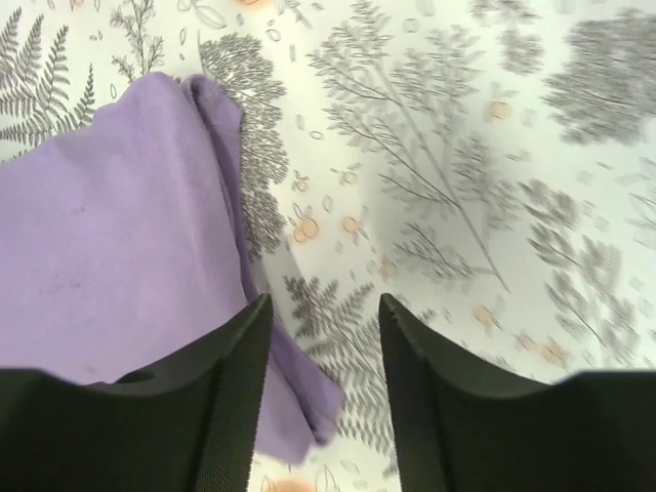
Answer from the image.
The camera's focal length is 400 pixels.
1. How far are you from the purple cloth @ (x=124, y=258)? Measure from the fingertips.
about 5.8 in
